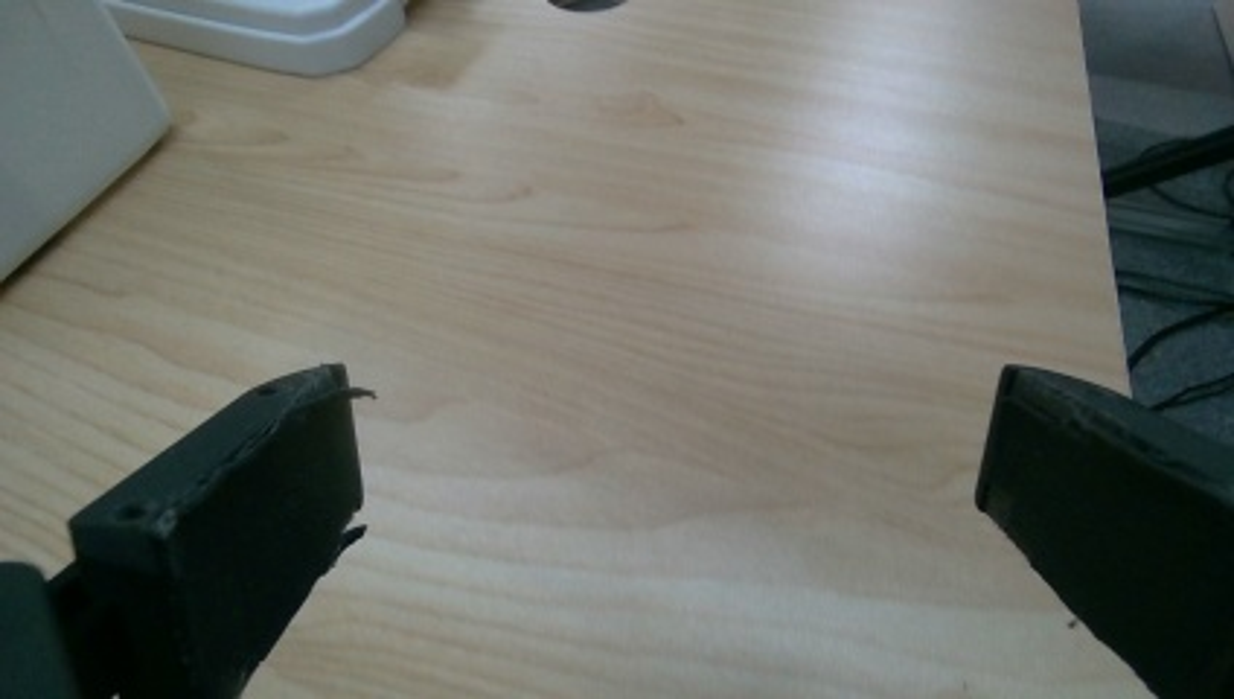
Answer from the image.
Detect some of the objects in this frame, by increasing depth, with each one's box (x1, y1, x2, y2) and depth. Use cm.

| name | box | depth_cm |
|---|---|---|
| white plastic box | [0, 0, 169, 280] | 23.4 |
| black cable | [1150, 373, 1234, 411] | 91.1 |
| black cable | [1115, 271, 1234, 306] | 102.1 |

